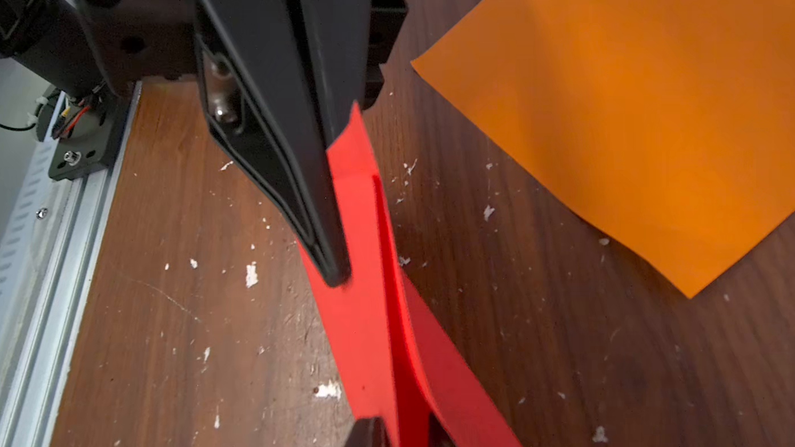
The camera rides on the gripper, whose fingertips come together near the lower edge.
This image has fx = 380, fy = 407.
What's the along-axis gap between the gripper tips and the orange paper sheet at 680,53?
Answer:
It's 14.2 cm.
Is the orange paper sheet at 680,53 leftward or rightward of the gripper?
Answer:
right
